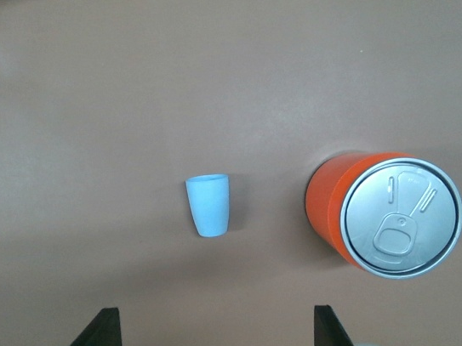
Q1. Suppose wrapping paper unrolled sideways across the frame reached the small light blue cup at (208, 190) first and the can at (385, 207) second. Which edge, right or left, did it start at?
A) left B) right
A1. A)

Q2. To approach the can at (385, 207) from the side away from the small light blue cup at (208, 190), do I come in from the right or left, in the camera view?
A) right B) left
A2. A)

